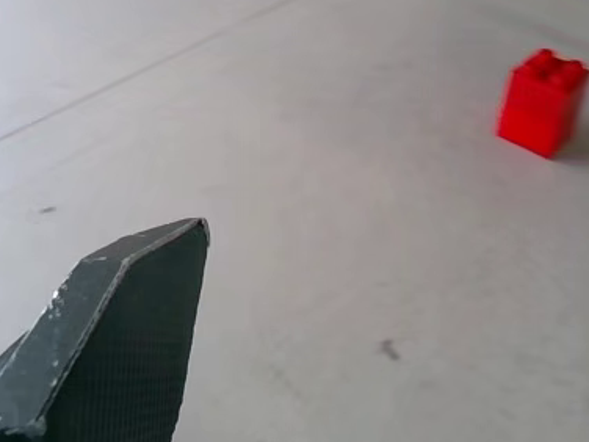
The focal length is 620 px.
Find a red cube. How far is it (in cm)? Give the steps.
Location: (545, 93)
Opposite edges: (527, 147), (557, 57)
Apparent size = √((557 - 527)² + (147 - 57)²) = 95 px
Actual size ≈ 4.6 cm
Distance from the camera = focal length × actual size / apparent size = 620 × 4.6 / 95 = 30.0 cm
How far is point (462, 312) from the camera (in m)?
0.227
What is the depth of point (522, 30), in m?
0.415
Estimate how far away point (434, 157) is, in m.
0.302
